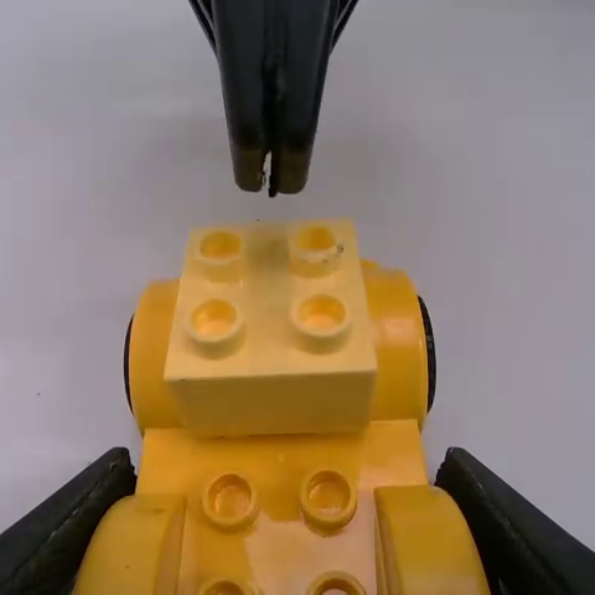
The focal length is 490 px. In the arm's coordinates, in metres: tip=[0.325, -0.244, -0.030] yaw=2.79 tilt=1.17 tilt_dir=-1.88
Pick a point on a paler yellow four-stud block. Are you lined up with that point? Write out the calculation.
Paler yellow four-stud block: pixel (273, 405)
Spot straight below the gripper: (282, 477)
Offset right in the picture ≈ 0.001 m
Offset up in the picture ≈ 0.003 m
Picture right, in the arm's axes = (cos(yaw), sin(yaw)) = (cos(2.79), sin(2.79)) = (-0.939, 0.344)
Picture up, in the arm's axes = (-sin(yaw), cos(yaw)) = (-0.344, -0.939)
Move = offset right × picture right + offset up × picture up = 0.001 × (-0.939, 0.344) + 0.003 × (-0.344, -0.939) = (-0.002, -0.002) m
New position = tip + move = (0.325, -0.244) + (-0.002, -0.002) = (0.323, -0.246) m
Length of the move = √((-0.002)² + (-0.002)²) = 0.003 m
Lined up (within 0.02 m)? 0.003 < 0.02, so yes
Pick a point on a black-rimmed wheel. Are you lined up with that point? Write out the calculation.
Black-rimmed wheel: pixel (425, 352)
Spot straight below the gripper: (282, 477)
Offset right in the picture ≈ 0.029 m
Offset up in the picture ≈ 0.015 m
Picture right, in the arm's axes = (cos(yaw), sin(yaw)) = (cos(2.79), sin(2.79)) = (-0.939, 0.344)
Picture up, in the arm's axes = (-sin(yaw), cos(yaw)) = (-0.344, -0.939)
Move = offset right × picture right + offset up × picture up = 0.029 × (-0.939, 0.344) + 0.015 × (-0.344, -0.939) = (-0.032, -0.004) m
New position = tip + move = (0.325, -0.244) + (-0.032, -0.004) = (0.293, -0.248) m
Length of the move = √((-0.032)² + (-0.004)²) = 0.032 m
Lined up (within 0.02 m)? 0.032 ≥ 0.02, so no
